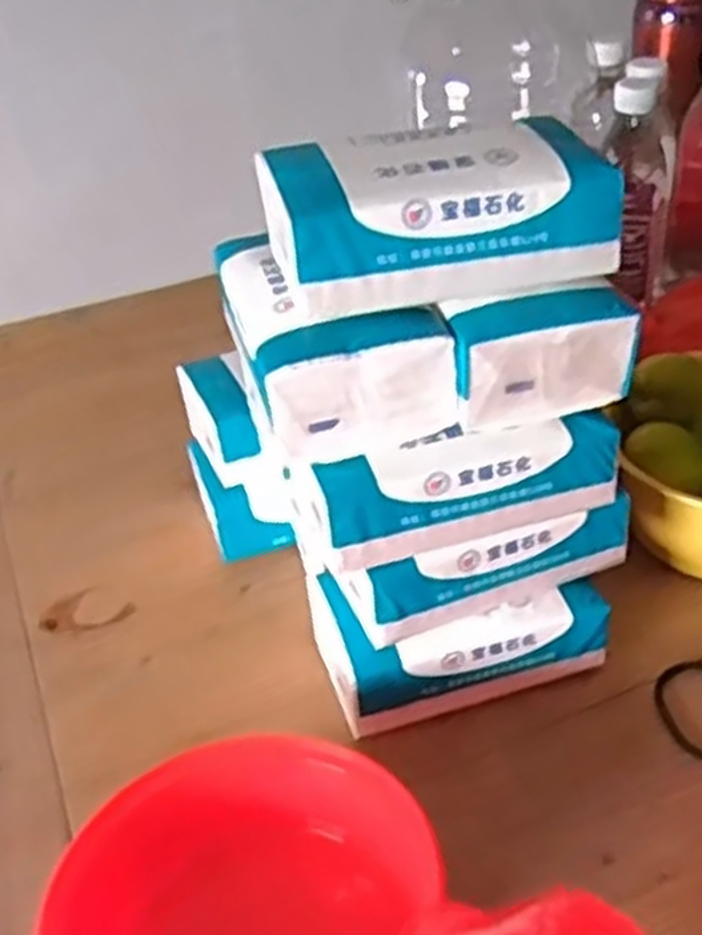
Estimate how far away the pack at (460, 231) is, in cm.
49.2
